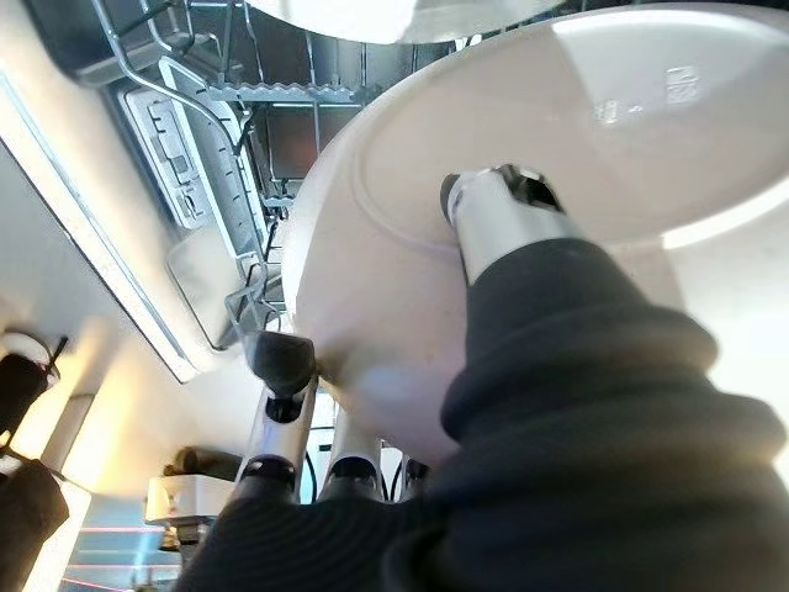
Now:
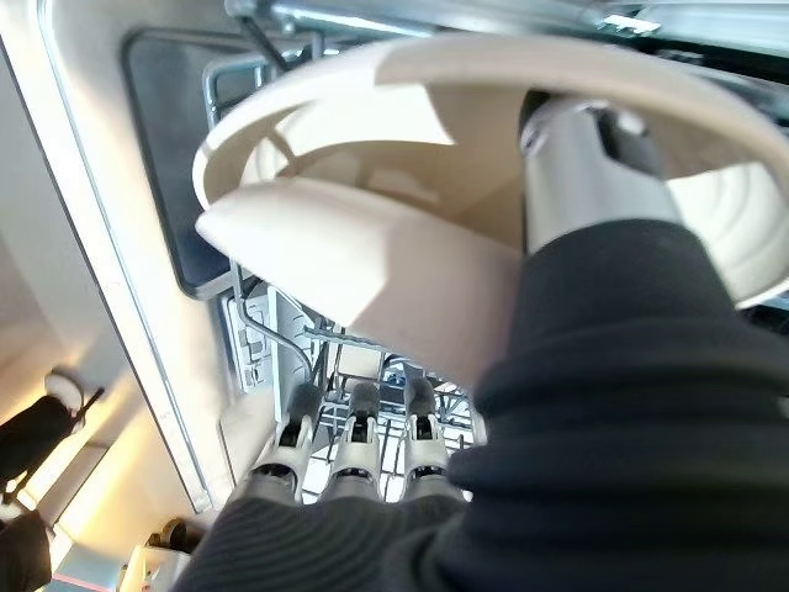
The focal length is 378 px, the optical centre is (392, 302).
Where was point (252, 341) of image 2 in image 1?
[171, 154]
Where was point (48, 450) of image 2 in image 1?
[26, 405]
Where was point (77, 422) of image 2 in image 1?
[48, 375]
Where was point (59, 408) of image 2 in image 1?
[25, 365]
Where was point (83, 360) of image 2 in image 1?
[35, 312]
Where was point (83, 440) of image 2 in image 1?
[66, 393]
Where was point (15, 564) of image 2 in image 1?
[30, 509]
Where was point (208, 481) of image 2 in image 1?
[181, 342]
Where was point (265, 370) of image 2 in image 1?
[201, 199]
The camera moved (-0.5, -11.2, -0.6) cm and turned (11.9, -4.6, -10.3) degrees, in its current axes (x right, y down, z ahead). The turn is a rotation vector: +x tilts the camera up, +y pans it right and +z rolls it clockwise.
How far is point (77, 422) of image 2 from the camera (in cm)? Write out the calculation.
Same point in image 1: (48, 375)
Lens distortion: small
With the camera's turn undone = (48, 375) rotated by (-11.9, 4.6, 10.3) degrees = (72, 392)
Shift in y = 392 - 422 = -30 px
Pixels from centre = 392 - 302 = 90 px
Depth = (focal length × move down - pixels from centre × move ahead) / shift = (378 × (-11.2) - 90 × (-0.6)) / (-30) = (-4233.6 - (-54)) / (-30) = -4179.6 / (-30) = 139.3 cm
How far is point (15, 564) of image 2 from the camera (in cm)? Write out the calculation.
Same point in image 1: (30, 509)
Lens distortion: too large to triangulate
Estimated depth ≈ 105.8 cm
